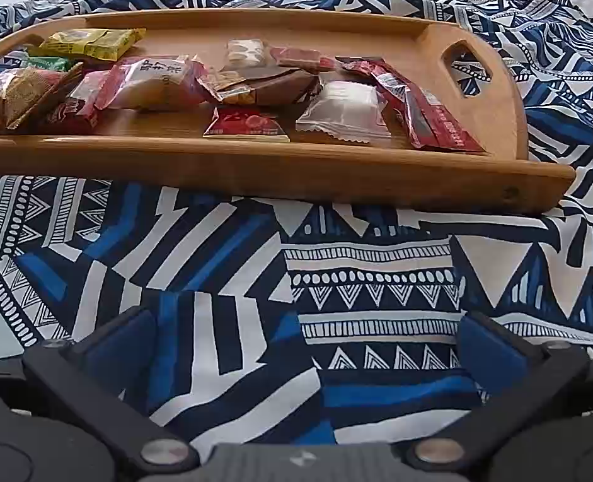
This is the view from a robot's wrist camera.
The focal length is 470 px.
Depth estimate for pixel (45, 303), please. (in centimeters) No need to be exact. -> Looks like 15 centimeters.
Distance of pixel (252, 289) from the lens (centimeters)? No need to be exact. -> I'd say 16 centimeters.
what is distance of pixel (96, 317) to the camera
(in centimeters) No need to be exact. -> Its depth is about 15 centimeters.
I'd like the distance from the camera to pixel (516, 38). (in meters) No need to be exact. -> Maybe 0.38 meters.
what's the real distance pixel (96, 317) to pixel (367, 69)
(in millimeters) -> That's roughly 212 millimeters.
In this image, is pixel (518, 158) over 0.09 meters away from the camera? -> Yep.
